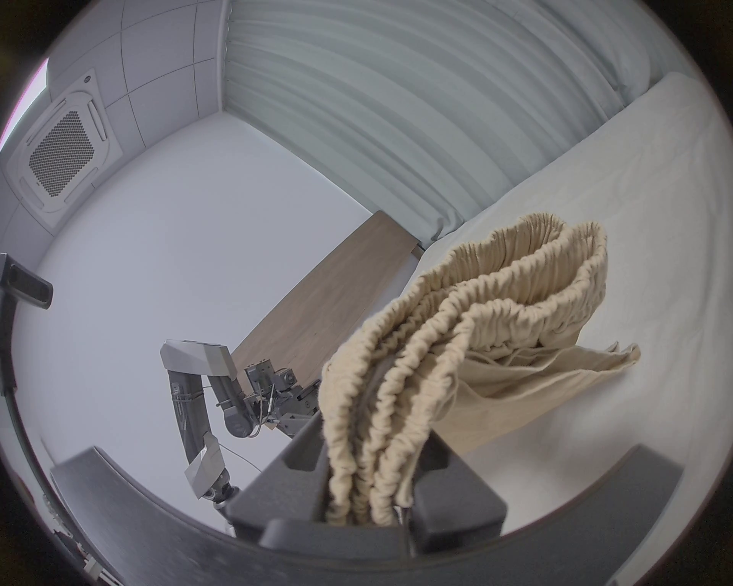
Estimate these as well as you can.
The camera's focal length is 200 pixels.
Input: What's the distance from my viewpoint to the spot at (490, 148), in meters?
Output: Around 0.752 m
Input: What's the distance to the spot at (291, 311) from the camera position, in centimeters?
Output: Around 101.2 cm
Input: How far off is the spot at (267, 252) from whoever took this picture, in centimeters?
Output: Around 111.4 cm
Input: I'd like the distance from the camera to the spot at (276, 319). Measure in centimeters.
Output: Around 97.4 cm
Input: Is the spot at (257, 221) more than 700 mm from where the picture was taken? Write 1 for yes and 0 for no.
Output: 1
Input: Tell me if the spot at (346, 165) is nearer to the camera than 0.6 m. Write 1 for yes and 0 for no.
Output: 0
